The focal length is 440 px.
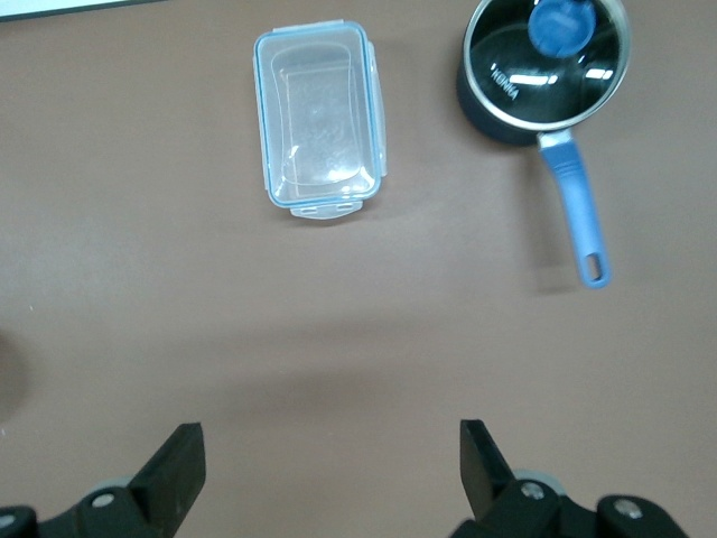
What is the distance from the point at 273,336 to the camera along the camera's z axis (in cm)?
56.8

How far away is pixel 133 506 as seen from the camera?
0.336 ft

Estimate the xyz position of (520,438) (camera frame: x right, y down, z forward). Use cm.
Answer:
(20.3, 21.4, 54.9)

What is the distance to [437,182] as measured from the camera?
1.801 feet

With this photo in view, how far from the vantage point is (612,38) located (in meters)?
0.457

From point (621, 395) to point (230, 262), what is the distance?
1.727 ft

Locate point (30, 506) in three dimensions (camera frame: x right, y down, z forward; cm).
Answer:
(-45.8, 32.6, 59.8)

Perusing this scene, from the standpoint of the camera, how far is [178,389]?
58.0cm

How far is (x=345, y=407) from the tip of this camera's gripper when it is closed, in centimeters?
41.7

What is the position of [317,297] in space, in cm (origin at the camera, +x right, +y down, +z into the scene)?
(-5.7, 3.5, 56.3)

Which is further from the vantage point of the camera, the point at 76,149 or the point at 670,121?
the point at 76,149

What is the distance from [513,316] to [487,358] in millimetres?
62

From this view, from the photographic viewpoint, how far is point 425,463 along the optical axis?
558 mm

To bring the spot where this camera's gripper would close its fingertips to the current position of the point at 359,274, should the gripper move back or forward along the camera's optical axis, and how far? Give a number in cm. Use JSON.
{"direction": "forward", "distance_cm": 39.5}

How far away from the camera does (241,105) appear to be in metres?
0.564

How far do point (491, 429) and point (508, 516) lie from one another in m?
0.498

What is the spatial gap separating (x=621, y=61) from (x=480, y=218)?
0.220 meters

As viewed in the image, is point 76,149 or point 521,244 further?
point 76,149

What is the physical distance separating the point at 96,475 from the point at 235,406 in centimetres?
22.3

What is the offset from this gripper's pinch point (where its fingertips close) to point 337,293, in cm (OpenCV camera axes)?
(-2.0, -3.1, 39.7)

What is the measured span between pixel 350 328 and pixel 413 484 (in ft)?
0.718

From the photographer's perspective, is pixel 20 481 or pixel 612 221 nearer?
pixel 612 221

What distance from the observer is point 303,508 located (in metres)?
0.571

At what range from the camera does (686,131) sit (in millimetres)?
524

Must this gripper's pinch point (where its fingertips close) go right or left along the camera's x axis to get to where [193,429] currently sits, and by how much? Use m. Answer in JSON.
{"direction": "left", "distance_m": 0.044}
